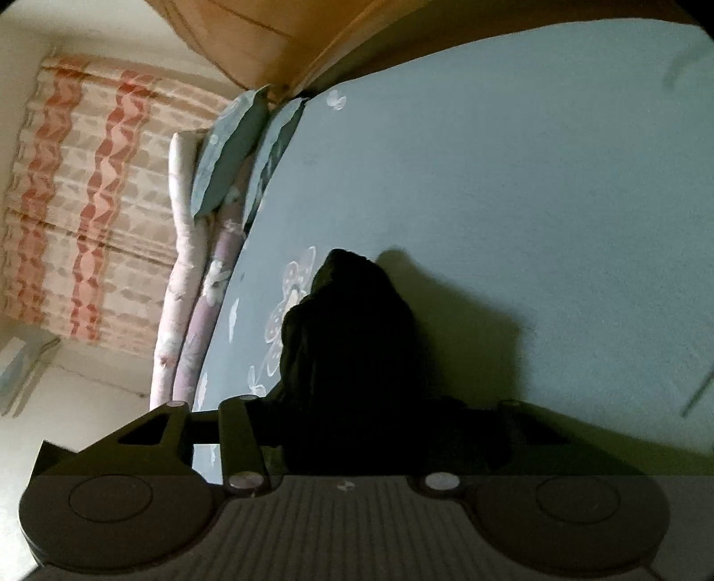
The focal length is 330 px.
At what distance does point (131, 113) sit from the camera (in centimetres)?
162.6

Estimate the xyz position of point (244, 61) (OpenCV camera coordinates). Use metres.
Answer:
(-0.262, -0.627, 0.654)

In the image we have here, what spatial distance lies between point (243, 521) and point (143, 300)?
281.4 cm

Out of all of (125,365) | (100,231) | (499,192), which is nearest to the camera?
(499,192)

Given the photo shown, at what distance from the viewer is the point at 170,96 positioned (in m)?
1.646

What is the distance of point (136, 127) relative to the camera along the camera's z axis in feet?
5.549

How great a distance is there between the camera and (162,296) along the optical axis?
236.7 centimetres

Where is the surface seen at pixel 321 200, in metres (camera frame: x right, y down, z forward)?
(-0.028, -0.116, 0.349)

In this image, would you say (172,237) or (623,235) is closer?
(623,235)

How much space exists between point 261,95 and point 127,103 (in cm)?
172.8

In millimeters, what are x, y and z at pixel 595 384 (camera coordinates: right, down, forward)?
(68, 21, 71)

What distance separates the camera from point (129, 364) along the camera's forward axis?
259.1cm

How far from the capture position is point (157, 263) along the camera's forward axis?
2.230m

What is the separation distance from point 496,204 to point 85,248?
283.1cm

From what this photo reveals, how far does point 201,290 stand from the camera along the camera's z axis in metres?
1.032

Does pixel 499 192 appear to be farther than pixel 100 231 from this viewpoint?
No

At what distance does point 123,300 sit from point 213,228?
6.387 ft

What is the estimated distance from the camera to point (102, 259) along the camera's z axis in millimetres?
2068

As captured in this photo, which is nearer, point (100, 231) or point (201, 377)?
point (201, 377)

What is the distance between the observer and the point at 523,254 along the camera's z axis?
10.6 cm

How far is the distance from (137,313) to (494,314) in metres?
2.899

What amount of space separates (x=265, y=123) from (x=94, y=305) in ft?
7.926

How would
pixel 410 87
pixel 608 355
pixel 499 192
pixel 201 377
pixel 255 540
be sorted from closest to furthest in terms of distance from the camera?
pixel 255 540, pixel 608 355, pixel 499 192, pixel 410 87, pixel 201 377
